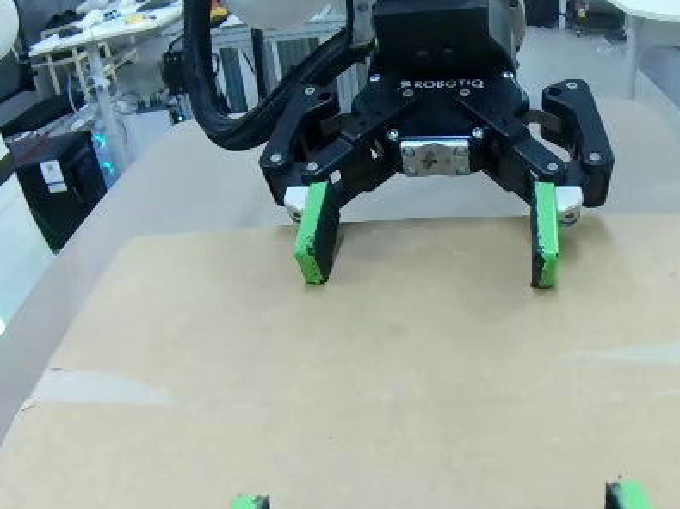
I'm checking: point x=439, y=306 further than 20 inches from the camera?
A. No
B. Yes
A
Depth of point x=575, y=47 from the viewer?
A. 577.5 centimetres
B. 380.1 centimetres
B
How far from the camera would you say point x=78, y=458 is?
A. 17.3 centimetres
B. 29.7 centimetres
A
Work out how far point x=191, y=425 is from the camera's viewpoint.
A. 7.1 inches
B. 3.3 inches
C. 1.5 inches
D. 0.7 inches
A
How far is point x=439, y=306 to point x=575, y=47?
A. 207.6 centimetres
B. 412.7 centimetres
B
